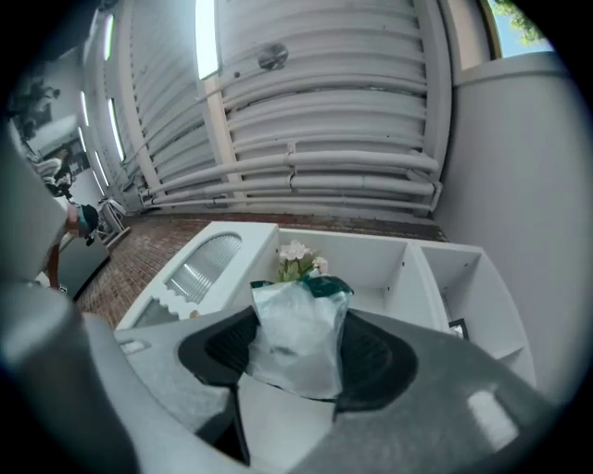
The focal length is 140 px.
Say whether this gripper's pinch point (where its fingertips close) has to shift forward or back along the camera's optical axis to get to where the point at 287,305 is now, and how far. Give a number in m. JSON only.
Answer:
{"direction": "back", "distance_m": 0.024}

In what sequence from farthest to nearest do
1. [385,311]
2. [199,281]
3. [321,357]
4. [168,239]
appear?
[168,239]
[385,311]
[199,281]
[321,357]

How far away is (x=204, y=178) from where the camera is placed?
1199mm

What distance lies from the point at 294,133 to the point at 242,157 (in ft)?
2.18

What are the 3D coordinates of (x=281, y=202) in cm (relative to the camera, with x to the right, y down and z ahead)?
(-14.5, -28.7, 117.7)

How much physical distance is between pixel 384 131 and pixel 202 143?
204.2cm

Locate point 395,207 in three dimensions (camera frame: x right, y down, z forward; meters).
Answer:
(0.773, -0.222, 0.977)

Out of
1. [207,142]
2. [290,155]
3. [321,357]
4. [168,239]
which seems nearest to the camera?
[321,357]

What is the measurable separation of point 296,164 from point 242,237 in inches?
29.06

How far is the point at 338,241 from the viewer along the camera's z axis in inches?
16.46

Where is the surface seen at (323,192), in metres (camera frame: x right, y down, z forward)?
(0.200, -0.340, 1.056)

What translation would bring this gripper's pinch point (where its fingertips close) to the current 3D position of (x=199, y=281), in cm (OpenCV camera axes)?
(-24.0, 6.3, 19.4)

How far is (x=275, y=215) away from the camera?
126.5 cm

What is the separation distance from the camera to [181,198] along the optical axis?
1.46 m

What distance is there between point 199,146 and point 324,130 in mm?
1584

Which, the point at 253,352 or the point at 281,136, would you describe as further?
the point at 281,136

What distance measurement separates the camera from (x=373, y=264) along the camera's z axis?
0.43 meters

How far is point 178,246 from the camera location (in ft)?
3.43

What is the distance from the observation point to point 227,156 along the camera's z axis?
51.10 inches

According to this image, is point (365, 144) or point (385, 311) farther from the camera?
point (365, 144)

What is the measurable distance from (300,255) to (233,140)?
5.385 feet

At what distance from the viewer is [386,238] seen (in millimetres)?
375

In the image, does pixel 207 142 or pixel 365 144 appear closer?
pixel 365 144

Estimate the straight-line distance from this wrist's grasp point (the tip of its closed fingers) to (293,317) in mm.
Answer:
28

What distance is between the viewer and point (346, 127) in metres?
1.01

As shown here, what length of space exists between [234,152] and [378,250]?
5.595 ft

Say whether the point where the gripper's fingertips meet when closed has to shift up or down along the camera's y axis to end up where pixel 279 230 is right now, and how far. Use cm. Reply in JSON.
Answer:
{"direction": "up", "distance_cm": 6.8}
